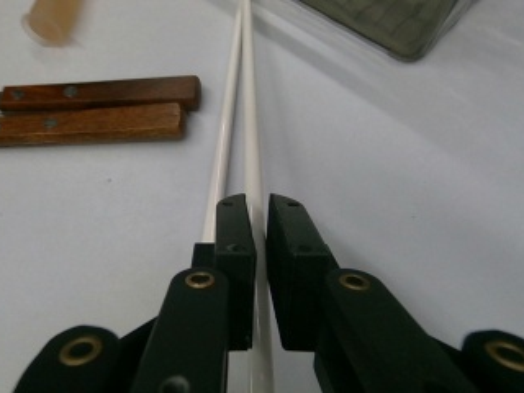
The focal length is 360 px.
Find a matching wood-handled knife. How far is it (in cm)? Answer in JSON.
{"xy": [153, 121], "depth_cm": 15.8}
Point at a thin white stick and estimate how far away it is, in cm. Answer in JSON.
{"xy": [220, 171], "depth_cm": 15.4}
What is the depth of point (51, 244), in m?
0.146
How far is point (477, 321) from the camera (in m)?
0.122
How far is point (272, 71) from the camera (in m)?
0.175
